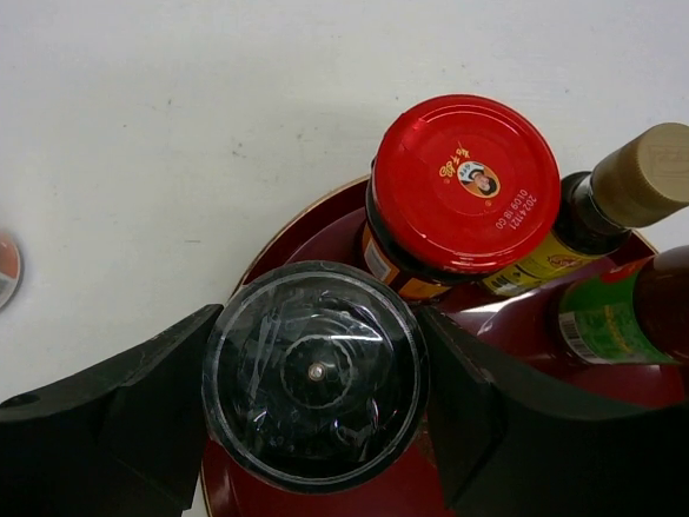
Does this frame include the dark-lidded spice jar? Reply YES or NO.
YES
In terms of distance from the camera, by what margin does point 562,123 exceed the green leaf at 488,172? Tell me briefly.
No green leaf in view, so I can't say.
